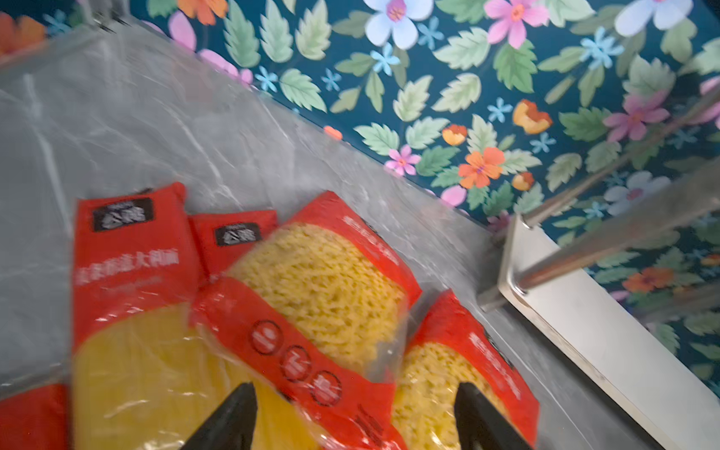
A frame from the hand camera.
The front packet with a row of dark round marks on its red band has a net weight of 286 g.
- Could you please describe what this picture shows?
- Several red-and-yellow food packets lie on a grey surface beside a dark floral-patterned backdrop, with a pale board and metal rods at the right and dark gripper tips at the bottom edge.
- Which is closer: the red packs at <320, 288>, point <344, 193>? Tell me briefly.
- The red packs at <320, 288>, it seems.
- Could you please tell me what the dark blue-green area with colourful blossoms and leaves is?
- A floral-patterned covering
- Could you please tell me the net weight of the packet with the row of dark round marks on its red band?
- Its net weight is 286 g.
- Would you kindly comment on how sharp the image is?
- Somewhat blurry and soft
